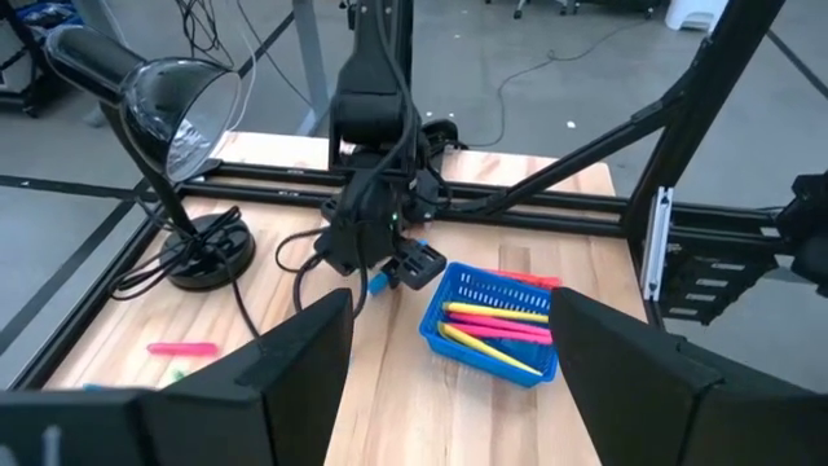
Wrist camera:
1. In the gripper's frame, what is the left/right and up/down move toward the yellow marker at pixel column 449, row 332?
Right: 28 mm / down: 227 mm.
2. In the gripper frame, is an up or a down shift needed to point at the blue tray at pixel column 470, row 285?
Down.
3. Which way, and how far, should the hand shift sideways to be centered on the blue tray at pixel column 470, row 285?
Right: 57 mm.
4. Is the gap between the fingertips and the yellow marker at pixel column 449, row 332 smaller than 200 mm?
Nope.
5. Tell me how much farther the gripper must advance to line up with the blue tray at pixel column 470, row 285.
392 mm.
